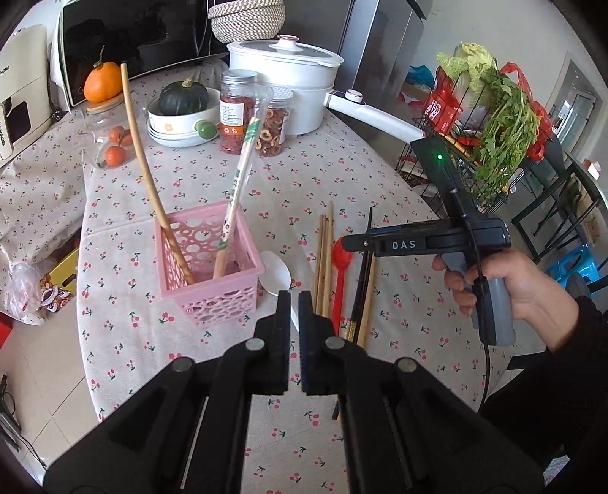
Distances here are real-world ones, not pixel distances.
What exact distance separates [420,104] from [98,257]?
110.79 inches

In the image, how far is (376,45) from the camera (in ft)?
1.597

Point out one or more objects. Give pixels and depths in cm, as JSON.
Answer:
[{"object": "white spoon", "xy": [275, 275], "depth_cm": 27.1}, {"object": "table", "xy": [265, 198], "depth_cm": 34.1}, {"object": "long wooden utensil", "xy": [146, 171], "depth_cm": 14.3}, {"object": "pink basket", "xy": [207, 262], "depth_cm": 24.1}]

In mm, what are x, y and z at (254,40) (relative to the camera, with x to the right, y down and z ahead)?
(-84, -430, 363)

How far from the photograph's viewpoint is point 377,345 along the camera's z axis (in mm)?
236

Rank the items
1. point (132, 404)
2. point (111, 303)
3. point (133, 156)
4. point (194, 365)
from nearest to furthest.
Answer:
point (132, 404) < point (194, 365) < point (111, 303) < point (133, 156)

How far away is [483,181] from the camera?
13.80 inches

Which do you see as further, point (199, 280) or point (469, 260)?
point (199, 280)

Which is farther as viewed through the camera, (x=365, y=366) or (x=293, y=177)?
(x=293, y=177)

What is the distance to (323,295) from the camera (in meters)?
0.263

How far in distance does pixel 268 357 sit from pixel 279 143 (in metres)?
0.377

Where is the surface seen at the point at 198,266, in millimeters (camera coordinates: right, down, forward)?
(-104, 29, 240)

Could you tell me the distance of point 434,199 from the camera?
0.524m

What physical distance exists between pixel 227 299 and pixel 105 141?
37.1 cm

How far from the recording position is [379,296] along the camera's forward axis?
27.6cm

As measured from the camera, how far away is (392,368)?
0.067 meters

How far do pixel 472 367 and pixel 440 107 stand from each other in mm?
521

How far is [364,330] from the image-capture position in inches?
9.45
